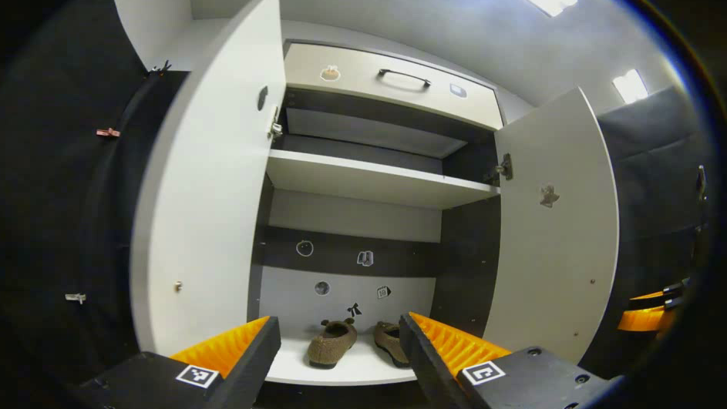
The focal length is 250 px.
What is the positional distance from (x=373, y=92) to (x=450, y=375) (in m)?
0.502

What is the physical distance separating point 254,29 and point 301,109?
1.159ft

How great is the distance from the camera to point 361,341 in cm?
57.4

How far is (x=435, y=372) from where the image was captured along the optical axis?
7.7 cm

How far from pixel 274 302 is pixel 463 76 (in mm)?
847

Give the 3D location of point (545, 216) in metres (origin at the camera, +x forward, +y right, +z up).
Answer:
(0.344, 0.319, -0.025)

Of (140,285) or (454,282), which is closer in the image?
(140,285)

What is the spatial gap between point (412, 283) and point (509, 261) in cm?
33.1

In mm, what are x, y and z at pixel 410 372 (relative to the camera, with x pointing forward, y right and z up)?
(396, 110, -396)

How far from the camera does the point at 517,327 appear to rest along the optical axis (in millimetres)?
330

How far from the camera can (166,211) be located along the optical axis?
0.109 m

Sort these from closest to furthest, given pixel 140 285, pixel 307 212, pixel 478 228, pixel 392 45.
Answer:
pixel 140 285 → pixel 478 228 → pixel 307 212 → pixel 392 45

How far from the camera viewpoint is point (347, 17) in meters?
1.289

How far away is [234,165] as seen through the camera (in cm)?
22.5

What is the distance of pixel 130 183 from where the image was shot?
54.6cm

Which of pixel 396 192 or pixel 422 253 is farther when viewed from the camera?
pixel 422 253

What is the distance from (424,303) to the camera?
677mm

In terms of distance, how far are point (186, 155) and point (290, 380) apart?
43.4 centimetres

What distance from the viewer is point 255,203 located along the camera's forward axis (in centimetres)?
34.9

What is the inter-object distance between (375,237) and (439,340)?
580mm

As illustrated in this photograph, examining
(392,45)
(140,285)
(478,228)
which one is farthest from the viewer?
(392,45)

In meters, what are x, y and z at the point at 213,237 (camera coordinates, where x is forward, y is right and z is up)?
(0.192, -0.135, -0.035)

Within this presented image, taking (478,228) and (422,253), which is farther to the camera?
(422,253)
